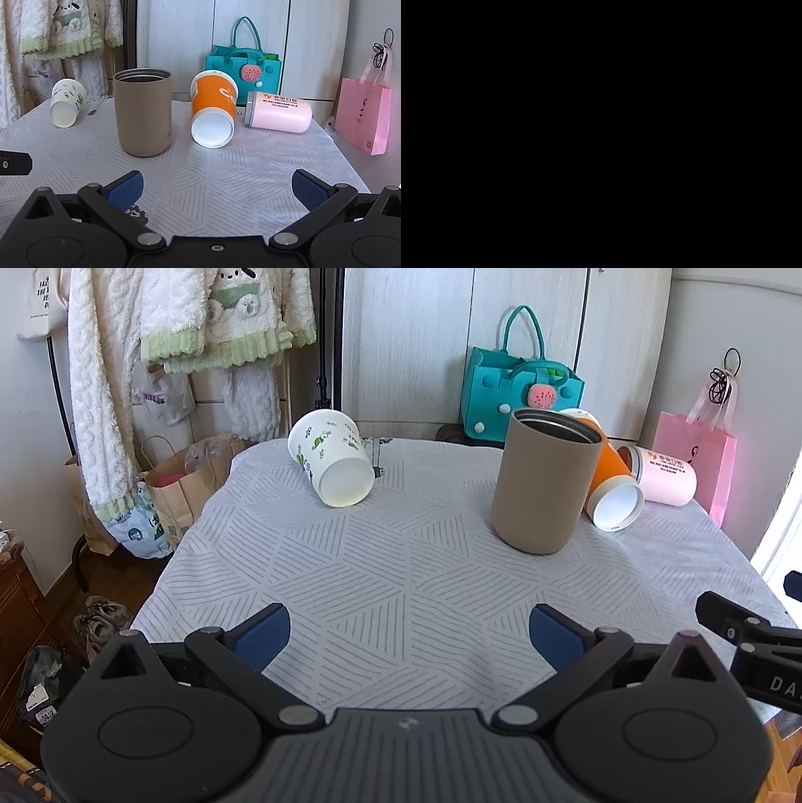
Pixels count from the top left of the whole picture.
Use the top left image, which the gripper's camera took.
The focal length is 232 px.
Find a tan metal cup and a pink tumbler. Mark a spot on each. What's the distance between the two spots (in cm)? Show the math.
Tan metal cup: pixel (143, 112), depth ~ 25.5 cm
Pink tumbler: pixel (277, 111), depth ~ 35.8 cm
Offset in the image plane ~ 18.1 cm
Depth offset = 35.8 - 25.5 = 10.3 cm
Straight-line distance = sqrt(offset in the image plane**2 + depth offset**2) = sqrt(18.1**2 + 10.3**2) = 20.8 cm
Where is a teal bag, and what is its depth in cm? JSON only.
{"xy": [242, 72], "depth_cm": 82.4}
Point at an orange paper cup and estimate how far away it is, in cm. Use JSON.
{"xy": [213, 109], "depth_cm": 30.2}
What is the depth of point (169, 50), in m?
0.99
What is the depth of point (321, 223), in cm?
6.0
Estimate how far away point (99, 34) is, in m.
0.74
